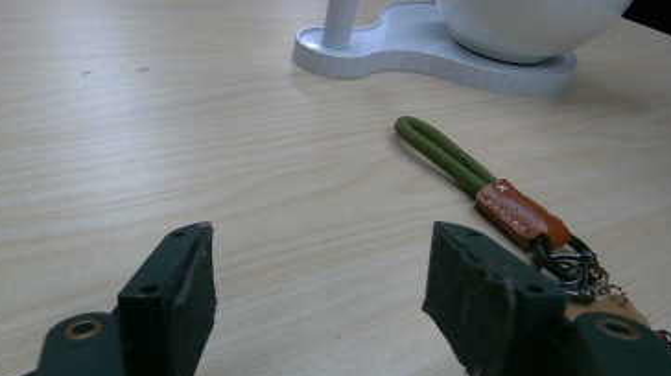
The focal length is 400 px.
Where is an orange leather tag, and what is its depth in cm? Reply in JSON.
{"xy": [518, 214], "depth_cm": 17.6}
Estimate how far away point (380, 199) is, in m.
0.190
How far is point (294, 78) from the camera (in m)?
0.271
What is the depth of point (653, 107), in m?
0.316
